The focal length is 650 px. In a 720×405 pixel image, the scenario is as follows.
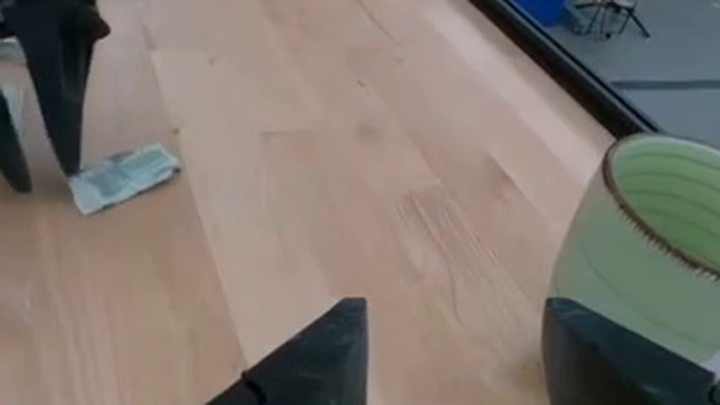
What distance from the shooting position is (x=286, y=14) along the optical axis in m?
0.507

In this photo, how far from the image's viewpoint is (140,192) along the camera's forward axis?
0.321 m

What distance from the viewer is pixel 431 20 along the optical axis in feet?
1.812

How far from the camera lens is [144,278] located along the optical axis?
11.06 inches

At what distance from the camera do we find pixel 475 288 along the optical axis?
31.4 centimetres

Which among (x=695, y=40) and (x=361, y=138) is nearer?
(x=361, y=138)

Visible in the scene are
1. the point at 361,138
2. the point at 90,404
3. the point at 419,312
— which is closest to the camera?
the point at 90,404

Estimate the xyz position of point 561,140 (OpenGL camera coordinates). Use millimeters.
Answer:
(139, 43, -440)

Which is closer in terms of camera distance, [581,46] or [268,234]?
[268,234]

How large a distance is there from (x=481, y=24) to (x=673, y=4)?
3333 millimetres

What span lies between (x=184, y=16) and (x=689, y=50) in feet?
9.818

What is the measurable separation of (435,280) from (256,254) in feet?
0.285

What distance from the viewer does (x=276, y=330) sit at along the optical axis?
273mm

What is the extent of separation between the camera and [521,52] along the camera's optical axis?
537 mm

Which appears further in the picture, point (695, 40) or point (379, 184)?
point (695, 40)

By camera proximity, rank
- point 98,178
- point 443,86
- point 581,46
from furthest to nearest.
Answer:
point 581,46
point 443,86
point 98,178

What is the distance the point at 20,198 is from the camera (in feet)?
0.996

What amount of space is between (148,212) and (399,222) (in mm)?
125

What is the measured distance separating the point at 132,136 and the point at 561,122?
0.288 meters

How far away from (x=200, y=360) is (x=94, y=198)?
105 millimetres

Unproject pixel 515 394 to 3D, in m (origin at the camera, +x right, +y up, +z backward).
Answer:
(0.066, -0.081, -0.269)

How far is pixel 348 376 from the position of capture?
83 mm

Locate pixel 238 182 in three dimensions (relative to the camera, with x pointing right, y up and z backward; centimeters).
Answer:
(-6.3, 1.0, -34.2)
